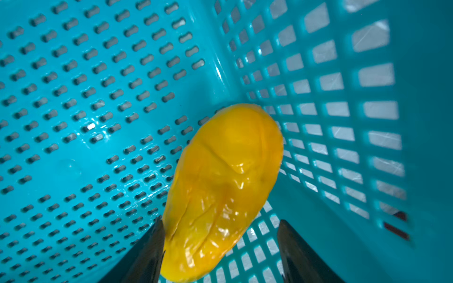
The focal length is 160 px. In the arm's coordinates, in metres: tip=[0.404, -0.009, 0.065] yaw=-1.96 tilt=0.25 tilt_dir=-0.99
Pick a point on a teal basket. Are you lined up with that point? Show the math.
Teal basket: at (98, 98)
Spot straight below the gripper: (222, 228)
Gap right in the image ≈ -0.083 m
Gap up in the image ≈ 0.070 m
Image right, in the arm's axes = (cos(yaw), sin(yaw)) = (cos(-1.96), sin(-1.96)) = (-0.379, -0.925)
Image up, in the arm's axes = (-sin(yaw), cos(yaw)) = (0.925, -0.379)
Move = gap right * image right + gap up * image up = -0.083 * (-0.379, -0.925) + 0.070 * (0.925, -0.379) = (0.096, 0.050) m
Target = tip + move = (0.404, -0.009) + (0.096, 0.050) = (0.500, 0.041) m
Distance to move = sqrt(0.096^2 + 0.050^2) = 0.108 m
Lined up (within 0.02 m)? 0.108 >= 0.02, so no
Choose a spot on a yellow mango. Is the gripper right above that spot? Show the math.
Yellow mango: at (220, 191)
Spot straight below the gripper: (222, 228)
Gap right in the image ≈ -0.002 m
Gap up in the image ≈ 0.025 m
Image right, in the arm's axes = (cos(yaw), sin(yaw)) = (cos(-1.96), sin(-1.96)) = (-0.379, -0.925)
Image up, in the arm's axes = (-sin(yaw), cos(yaw)) = (0.925, -0.379)
Move = gap right * image right + gap up * image up = -0.002 * (-0.379, -0.925) + 0.025 * (0.925, -0.379) = (0.024, -0.008) m
Target = tip + move = (0.404, -0.009) + (0.024, -0.008) = (0.428, -0.017) m
Distance to move = sqrt(0.024^2 + (-0.008)^2) = 0.025 m
Lined up (within 0.02 m)? 0.025 >= 0.02, so no
